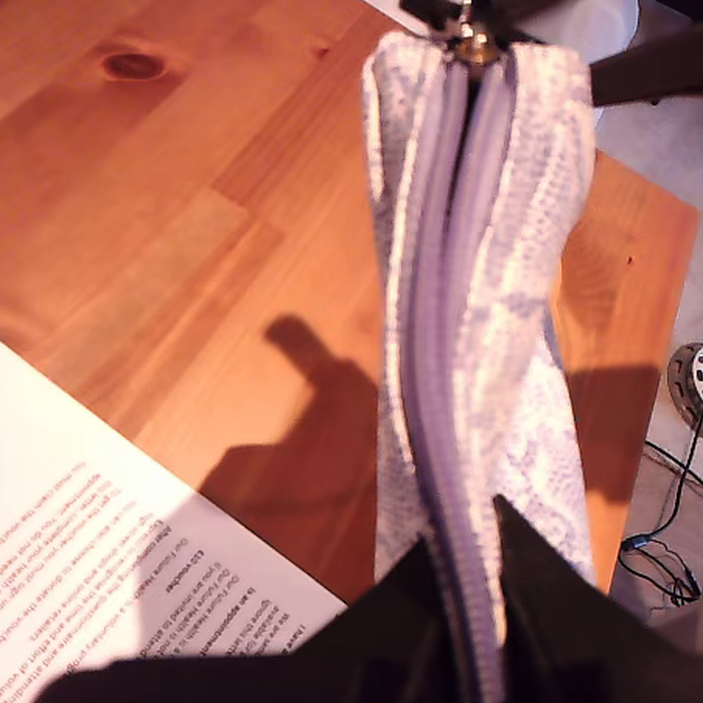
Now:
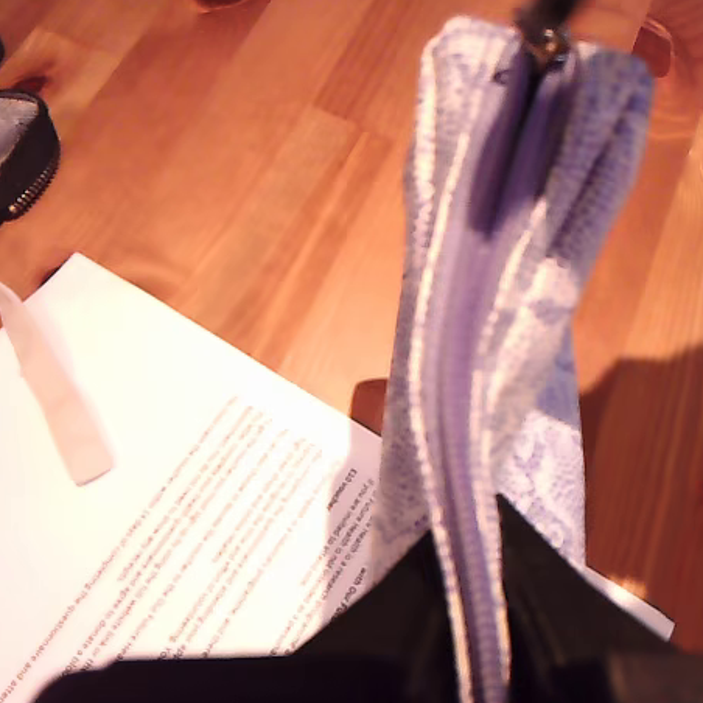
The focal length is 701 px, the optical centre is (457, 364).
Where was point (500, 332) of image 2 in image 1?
moved
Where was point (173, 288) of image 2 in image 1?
[32, 342]
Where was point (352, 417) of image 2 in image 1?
[205, 495]
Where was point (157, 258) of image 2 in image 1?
[19, 309]
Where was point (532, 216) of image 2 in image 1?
moved
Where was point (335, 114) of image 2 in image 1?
[230, 199]
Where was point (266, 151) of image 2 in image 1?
[155, 222]
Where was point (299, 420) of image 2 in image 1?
[150, 494]
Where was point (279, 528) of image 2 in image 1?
[111, 607]
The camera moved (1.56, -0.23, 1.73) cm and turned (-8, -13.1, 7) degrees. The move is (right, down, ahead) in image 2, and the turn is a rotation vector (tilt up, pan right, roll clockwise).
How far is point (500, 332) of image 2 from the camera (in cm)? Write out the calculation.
Same point in image 1: it moved, so can't triangulate
Estimated depth ≈ 10.2 cm
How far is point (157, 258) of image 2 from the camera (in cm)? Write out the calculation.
Same point in image 1: (19, 309)
Lens distortion: small
Corrected for the turn = (19, 309) rotated by (8, 13.1, -7) degrees = (204, 260)
Shift in x = 204 - 157 = 47 px
Pixels from centre = 204 - 457 = -253 px
Depth = (focal length · move right - pixels from centre · move ahead) / shift = (701 · 1.56 - (-253) · 1.73) / 47 = (1093.56 - (-437.69)) / 47 = 1531.25 / 47 = 32.6 cm
